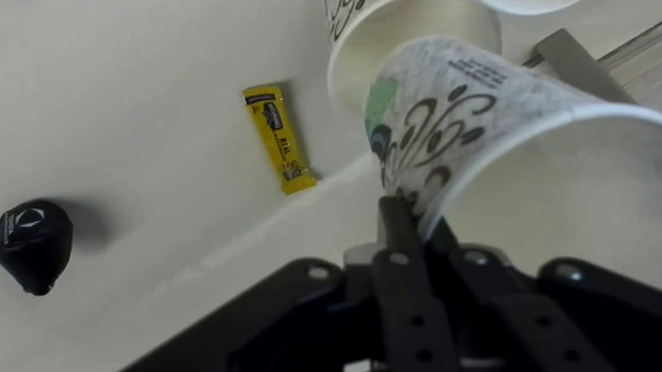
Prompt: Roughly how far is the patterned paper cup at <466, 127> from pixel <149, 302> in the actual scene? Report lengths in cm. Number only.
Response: 47.2

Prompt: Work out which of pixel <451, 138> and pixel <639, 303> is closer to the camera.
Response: pixel <639, 303>

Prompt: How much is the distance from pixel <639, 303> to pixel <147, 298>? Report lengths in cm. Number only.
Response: 50.4

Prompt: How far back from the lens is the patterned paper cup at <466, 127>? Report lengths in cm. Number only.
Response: 15.0

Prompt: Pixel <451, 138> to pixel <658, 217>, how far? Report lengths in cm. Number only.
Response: 7.5

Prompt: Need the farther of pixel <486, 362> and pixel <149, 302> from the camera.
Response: pixel <149, 302>

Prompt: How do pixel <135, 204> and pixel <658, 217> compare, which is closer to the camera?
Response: pixel <658, 217>

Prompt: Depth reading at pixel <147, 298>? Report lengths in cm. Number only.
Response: 54.9

